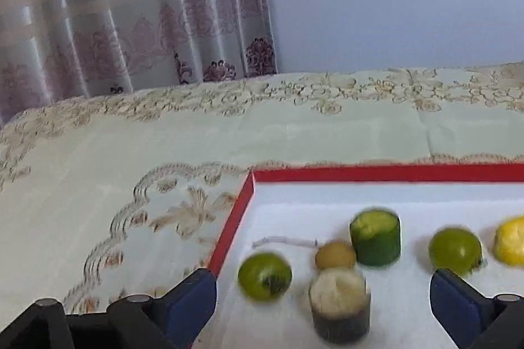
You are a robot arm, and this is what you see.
Input: If you cut out the green round fruit near column 265, row 277 and the green cucumber chunk and pasted them in a row keeping their left-to-right order, which would be leftmost, the green round fruit near column 265, row 277 or the green cucumber chunk?
Output: the green round fruit
Input: Suppose the green round fruit near column 265, row 277 is dragged straight away from the green cucumber chunk. Which way does it move in the camera's view, right or left?
Output: left
Input: Facing the lens head-on, would the red-rimmed white tray near column 429, row 173 be off to your left or right?
Output: left
